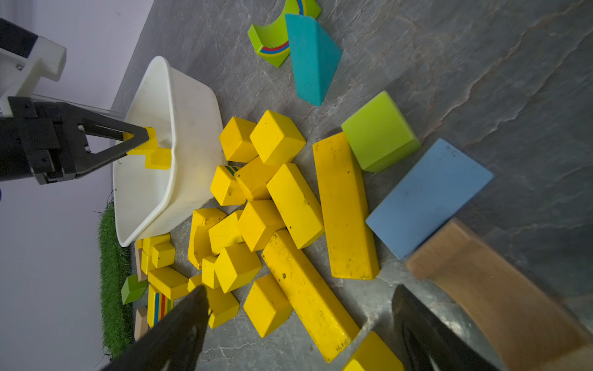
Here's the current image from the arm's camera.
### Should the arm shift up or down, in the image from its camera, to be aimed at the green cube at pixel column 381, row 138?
up

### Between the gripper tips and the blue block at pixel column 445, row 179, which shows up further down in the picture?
the gripper tips

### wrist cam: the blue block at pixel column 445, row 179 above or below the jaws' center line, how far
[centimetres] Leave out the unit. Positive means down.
-4.1

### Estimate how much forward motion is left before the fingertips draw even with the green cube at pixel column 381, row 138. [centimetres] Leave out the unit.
4.8

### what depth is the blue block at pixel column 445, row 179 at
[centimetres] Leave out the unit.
10.6

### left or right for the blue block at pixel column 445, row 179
right

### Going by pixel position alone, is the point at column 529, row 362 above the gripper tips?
no

